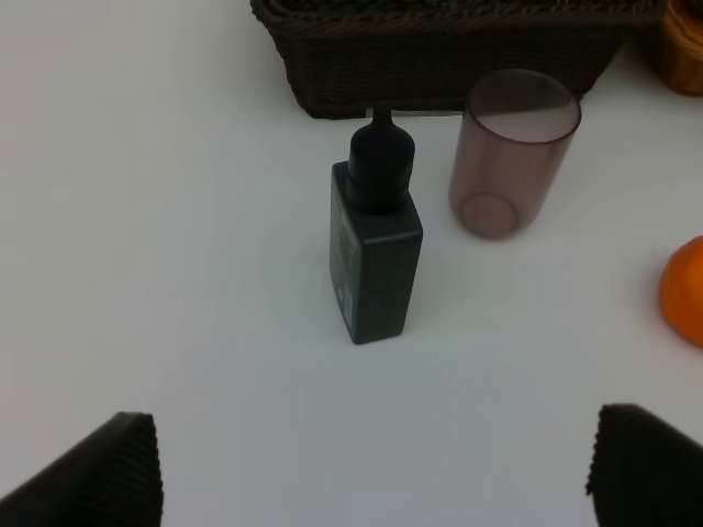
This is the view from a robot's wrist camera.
<question>Tapping the orange located at 682,279 on its right edge sends it which way, toward the centre or away from the centre of the image?</question>
<answer>toward the centre</answer>
<question>In a left-right flipped copy of this picture, which side would the orange located at 682,279 be on relative to the mauve cup, left or right?</question>
<answer>left</answer>
<question>If the gripper must move toward the mauve cup, should it shift left or right in this view?</question>
<answer>right</answer>
<question>Cropping in from just one edge, from which edge, top or bottom, would the orange located at 682,279 survive longer than the mauve cup?</question>
<answer>top</answer>
